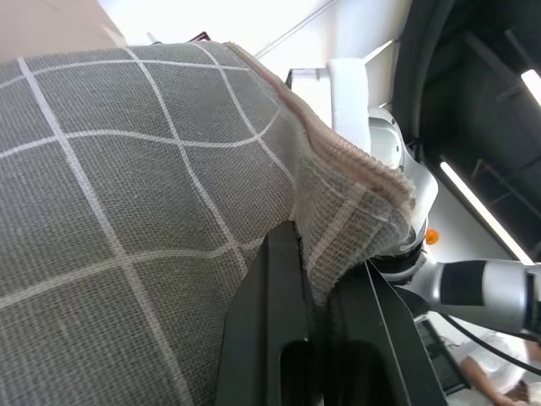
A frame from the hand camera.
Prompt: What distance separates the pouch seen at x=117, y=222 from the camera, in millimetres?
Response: 87 millimetres.

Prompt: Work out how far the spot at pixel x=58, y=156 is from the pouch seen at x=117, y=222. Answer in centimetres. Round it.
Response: 3 centimetres.

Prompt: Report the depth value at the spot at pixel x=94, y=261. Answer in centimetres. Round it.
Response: 8 centimetres.

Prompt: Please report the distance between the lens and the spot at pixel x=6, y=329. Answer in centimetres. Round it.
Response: 7 centimetres.

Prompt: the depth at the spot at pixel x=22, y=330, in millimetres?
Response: 69 millimetres.

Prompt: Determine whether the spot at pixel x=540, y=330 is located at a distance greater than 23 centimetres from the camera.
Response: Yep.

